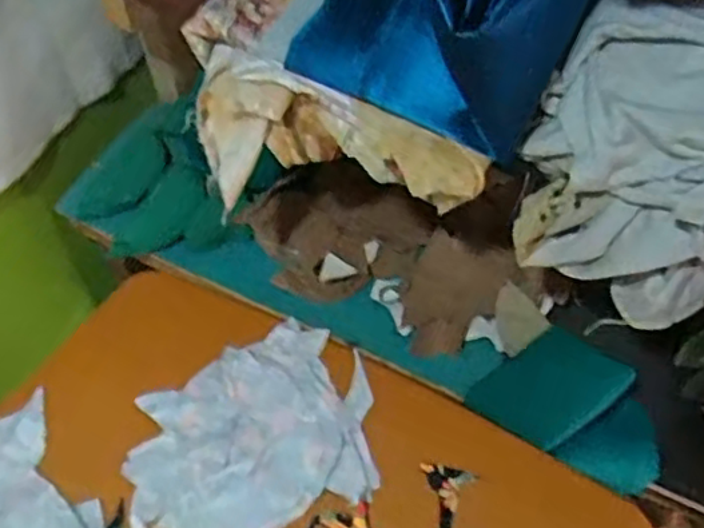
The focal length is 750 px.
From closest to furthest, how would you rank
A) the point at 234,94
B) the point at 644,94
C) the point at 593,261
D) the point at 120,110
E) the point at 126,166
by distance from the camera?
the point at 644,94
the point at 593,261
the point at 234,94
the point at 126,166
the point at 120,110

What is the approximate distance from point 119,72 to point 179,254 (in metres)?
0.262

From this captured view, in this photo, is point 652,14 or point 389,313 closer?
point 652,14

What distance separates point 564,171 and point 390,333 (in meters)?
0.282

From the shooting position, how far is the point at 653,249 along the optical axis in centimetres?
48.3

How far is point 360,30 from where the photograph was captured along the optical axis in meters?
0.520

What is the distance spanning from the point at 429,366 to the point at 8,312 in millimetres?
520

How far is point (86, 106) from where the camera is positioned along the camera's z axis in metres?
0.890

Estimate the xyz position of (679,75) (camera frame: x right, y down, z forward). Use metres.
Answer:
(0.206, -0.118, 0.457)

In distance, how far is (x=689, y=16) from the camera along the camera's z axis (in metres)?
0.453

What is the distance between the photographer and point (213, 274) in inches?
31.06

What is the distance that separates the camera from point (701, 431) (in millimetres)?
679

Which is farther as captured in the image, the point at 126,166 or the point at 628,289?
the point at 126,166

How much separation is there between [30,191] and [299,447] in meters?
0.514

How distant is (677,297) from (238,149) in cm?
34.0

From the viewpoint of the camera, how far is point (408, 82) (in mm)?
510

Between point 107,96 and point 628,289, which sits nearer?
point 628,289

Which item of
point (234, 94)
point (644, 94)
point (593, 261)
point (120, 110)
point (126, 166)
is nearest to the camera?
point (644, 94)

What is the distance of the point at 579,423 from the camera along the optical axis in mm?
625

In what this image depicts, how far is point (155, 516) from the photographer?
55.8 cm

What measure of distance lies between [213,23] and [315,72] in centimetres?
9.3

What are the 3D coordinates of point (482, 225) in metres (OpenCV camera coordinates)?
(0.133, -0.040, 0.756)

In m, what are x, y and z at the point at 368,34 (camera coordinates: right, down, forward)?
(0.011, -0.162, 0.518)
